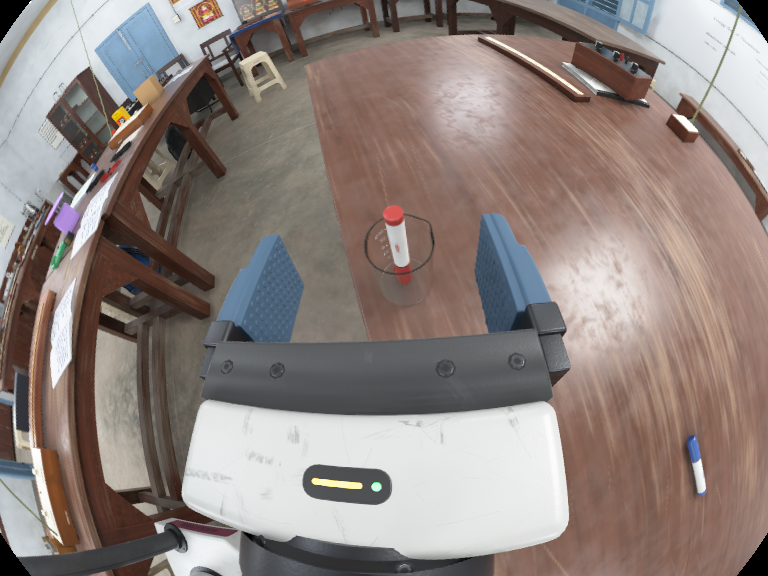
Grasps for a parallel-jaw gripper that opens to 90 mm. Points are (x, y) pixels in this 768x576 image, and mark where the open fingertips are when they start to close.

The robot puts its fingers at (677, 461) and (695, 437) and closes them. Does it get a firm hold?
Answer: No

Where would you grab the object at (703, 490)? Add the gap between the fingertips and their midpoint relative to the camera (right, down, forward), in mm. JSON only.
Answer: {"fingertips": [[683, 472], [701, 449]], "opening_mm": 57, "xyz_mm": [484, 271, 161]}

